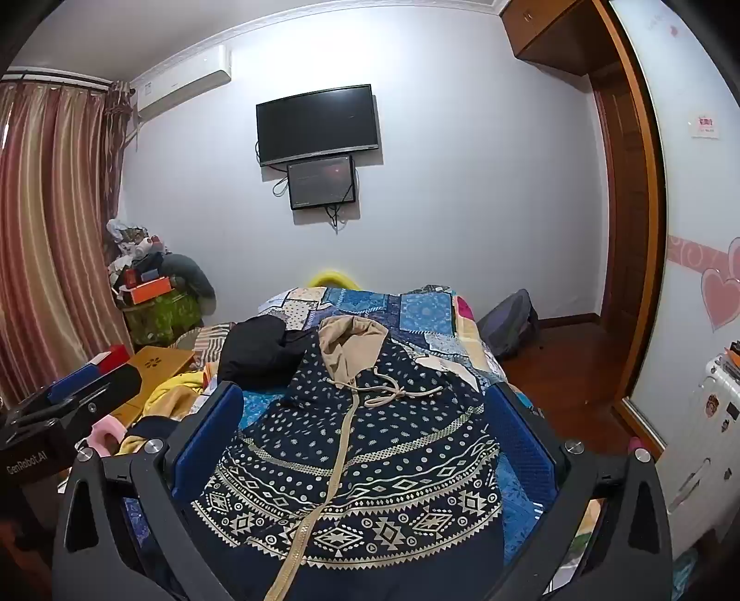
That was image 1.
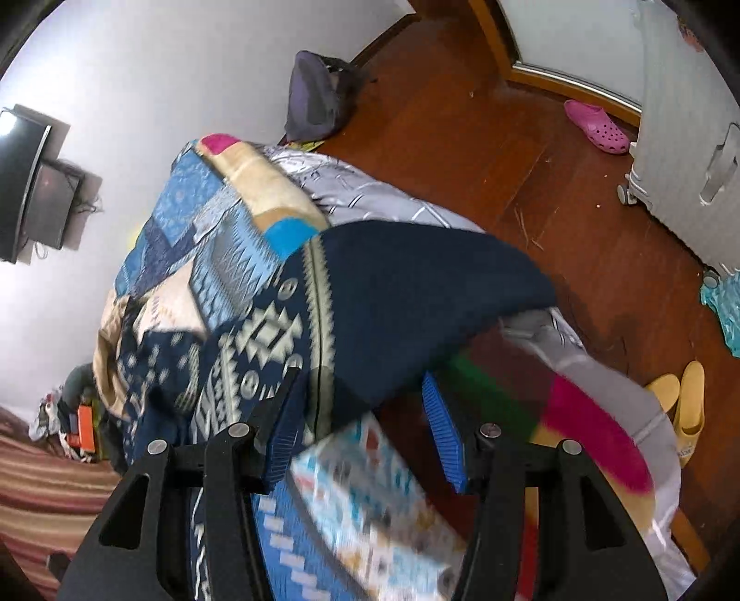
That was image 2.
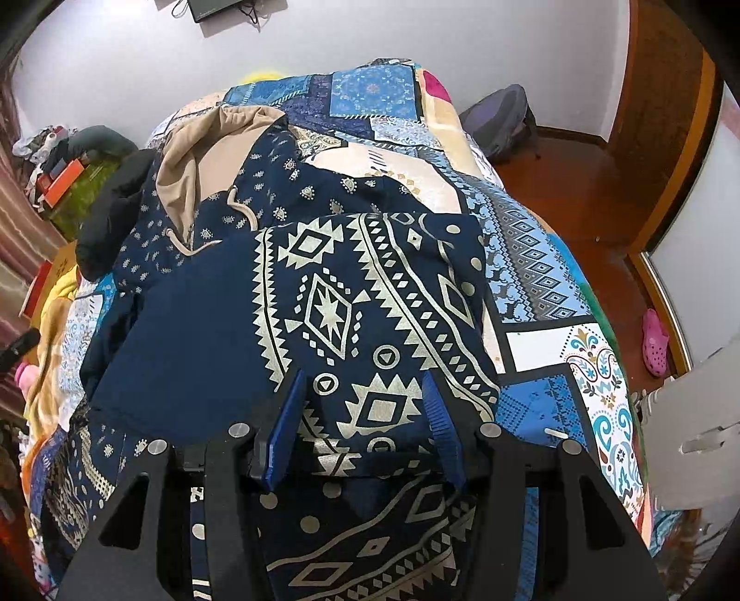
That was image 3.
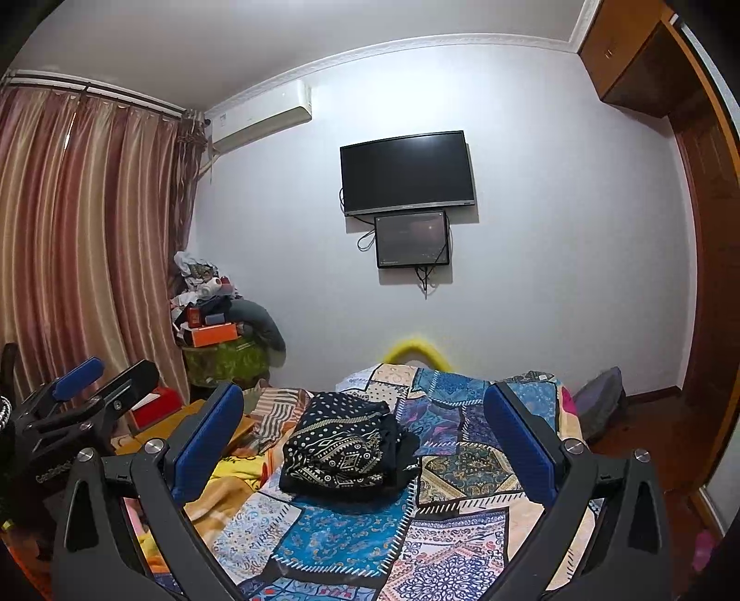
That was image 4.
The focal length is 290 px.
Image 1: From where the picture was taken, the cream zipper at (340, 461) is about 1.1 feet away.
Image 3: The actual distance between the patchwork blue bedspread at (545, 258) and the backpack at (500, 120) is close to 4.0 feet.
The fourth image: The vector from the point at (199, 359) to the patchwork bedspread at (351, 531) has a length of 4.9 feet.
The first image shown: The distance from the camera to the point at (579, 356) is 4.7 feet.
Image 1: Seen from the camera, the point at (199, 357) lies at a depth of 3.7 feet.
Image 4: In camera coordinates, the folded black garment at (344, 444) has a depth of 1.5 feet.
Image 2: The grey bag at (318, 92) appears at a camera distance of 3.2 feet.
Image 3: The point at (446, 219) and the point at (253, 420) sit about 0.5 feet from each other.
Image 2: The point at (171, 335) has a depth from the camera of 0.7 feet.
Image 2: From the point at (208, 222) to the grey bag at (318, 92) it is 3.1 feet.
